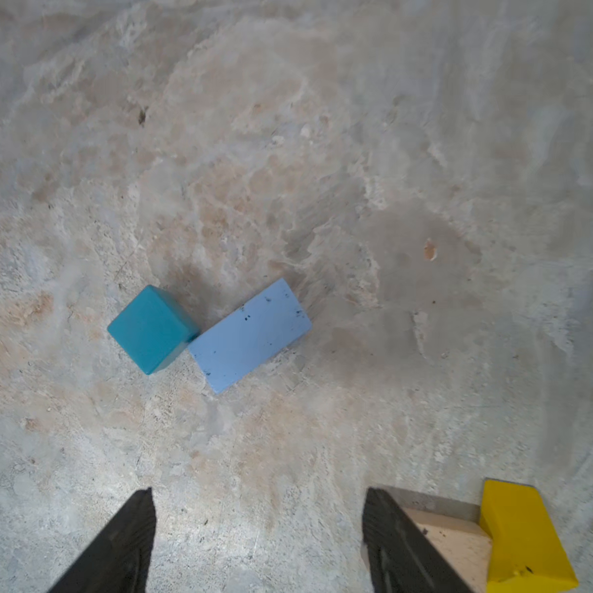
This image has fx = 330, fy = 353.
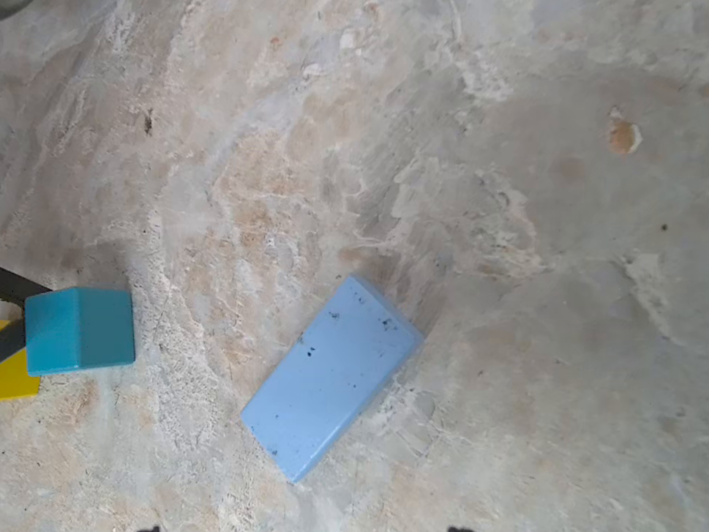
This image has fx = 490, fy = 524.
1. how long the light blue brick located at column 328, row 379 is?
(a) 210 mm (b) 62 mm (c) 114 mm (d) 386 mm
(b)
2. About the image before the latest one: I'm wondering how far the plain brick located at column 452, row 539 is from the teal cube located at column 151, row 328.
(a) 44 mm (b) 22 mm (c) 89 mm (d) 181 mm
(d)
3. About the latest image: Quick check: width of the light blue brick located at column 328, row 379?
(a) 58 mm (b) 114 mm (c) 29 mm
(c)
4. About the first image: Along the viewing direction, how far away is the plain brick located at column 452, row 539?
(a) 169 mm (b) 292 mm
(a)
